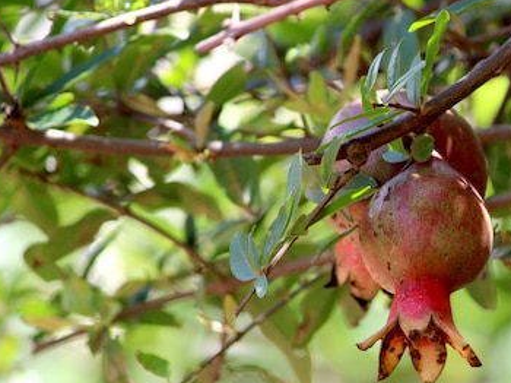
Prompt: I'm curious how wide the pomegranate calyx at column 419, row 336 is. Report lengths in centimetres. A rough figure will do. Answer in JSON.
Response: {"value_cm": 5}

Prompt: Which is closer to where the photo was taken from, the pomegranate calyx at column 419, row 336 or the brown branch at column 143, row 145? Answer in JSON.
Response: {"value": "pomegranate calyx"}

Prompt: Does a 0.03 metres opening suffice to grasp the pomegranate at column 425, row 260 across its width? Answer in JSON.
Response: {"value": false}

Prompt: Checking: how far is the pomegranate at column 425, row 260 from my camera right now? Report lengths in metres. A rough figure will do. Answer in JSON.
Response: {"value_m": 0.83}

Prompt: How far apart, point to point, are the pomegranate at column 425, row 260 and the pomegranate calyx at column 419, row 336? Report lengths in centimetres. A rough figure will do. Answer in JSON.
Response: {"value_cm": 3}

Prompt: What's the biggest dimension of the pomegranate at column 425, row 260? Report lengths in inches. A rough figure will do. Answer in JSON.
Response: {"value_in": 4}

